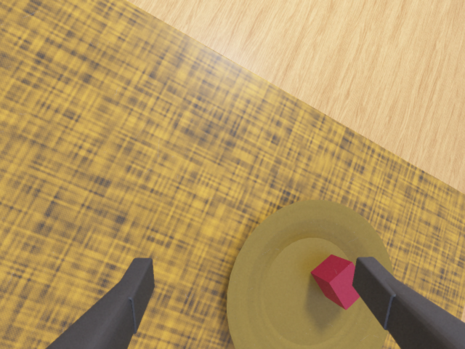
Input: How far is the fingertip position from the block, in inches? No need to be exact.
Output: 7
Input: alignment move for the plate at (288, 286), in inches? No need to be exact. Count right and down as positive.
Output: 2, 4
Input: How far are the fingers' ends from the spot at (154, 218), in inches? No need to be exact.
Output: 6
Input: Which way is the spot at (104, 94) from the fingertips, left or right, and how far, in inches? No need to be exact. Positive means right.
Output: -5
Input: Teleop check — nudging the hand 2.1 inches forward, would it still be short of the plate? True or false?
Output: true
